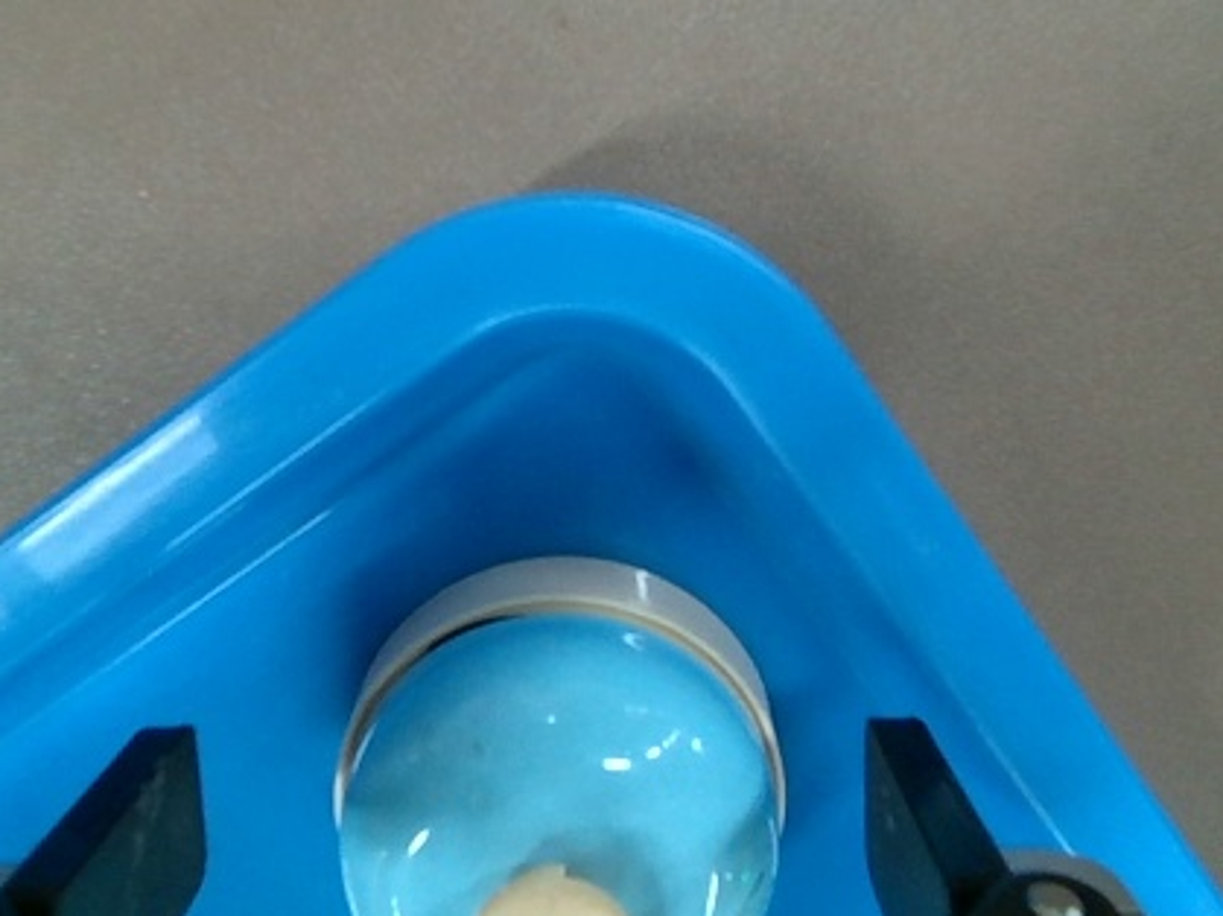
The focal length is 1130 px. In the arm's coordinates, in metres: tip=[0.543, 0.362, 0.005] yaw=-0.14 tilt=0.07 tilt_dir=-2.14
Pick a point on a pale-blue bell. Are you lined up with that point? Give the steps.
Pale-blue bell: at (558, 780)
Where the gripper would land: (533, 742)
Offset right in the picture ~ 0.006 m
Offset up in the picture ~ 0.008 m, ignoring height (the point only appears below the landing spot because of the viewpoint)
Picture right, in the arm's axes = (cos(yaw), sin(yaw)) = (cos(-0.14), sin(-0.14)) = (0.990, -0.140)
Picture up, in the arm's axes = (-sin(yaw), cos(yaw)) = (0.140, 0.990)
Move = offset right * picture right + offset up * picture up = 0.006 * (0.990, -0.140) + 0.008 * (0.140, 0.990) = (0.007, 0.007) m
Target = tip + move = (0.543, 0.362) + (0.007, 0.007) = (0.550, 0.369) m
Distance to move = sqrt(0.007**2 + 0.007**2) = 0.010 m
Lined up (within 0.02 m)? 0.010 < 0.02, so yes
